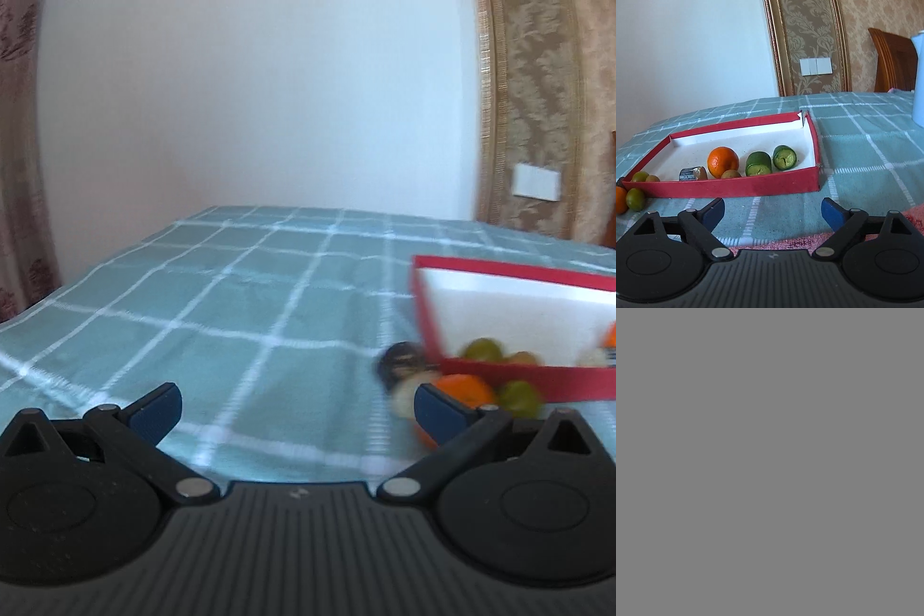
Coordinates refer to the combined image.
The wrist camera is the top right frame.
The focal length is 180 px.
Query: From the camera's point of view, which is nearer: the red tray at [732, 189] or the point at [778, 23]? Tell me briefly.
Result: The red tray at [732, 189] is the nearer one.
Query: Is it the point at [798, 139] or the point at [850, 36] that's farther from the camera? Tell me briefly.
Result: Farther: the point at [850, 36]
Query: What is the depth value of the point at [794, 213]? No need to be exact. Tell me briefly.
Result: Maybe 17 cm.
